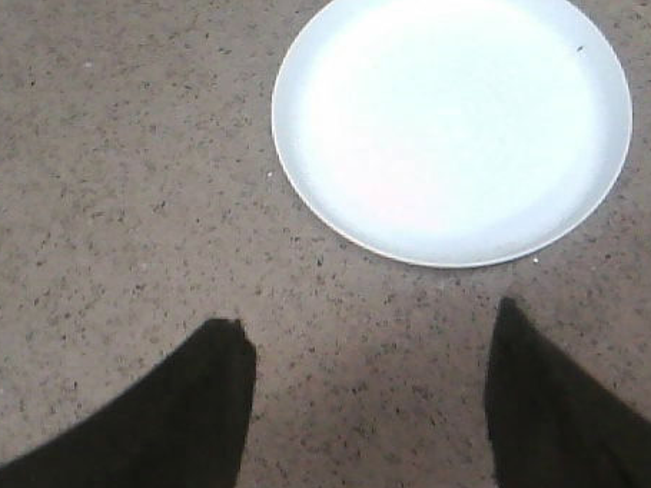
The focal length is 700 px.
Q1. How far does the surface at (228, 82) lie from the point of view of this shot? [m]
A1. 0.402 m.

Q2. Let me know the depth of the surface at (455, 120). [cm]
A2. 37.1 cm.

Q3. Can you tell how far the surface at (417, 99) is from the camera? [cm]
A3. 37.9 cm.

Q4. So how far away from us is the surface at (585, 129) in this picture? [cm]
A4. 35.7 cm.

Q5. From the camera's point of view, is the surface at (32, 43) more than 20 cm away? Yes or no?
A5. Yes.

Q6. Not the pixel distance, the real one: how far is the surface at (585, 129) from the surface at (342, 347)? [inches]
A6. 6.6 in.

